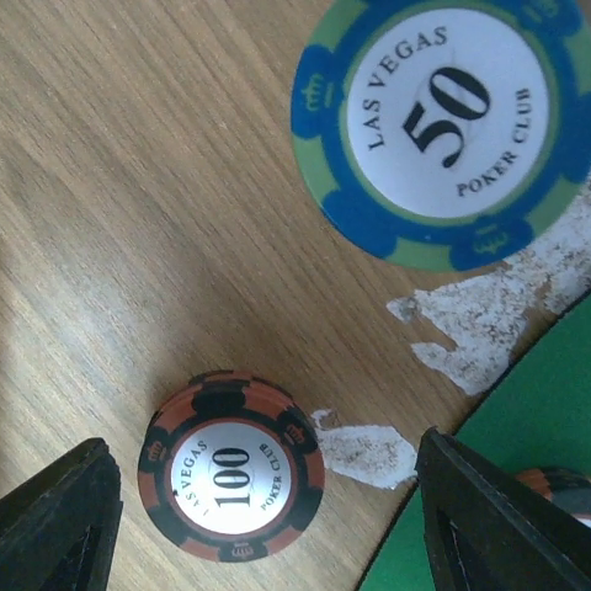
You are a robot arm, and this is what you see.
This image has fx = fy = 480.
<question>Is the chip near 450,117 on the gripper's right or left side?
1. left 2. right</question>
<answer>2</answer>
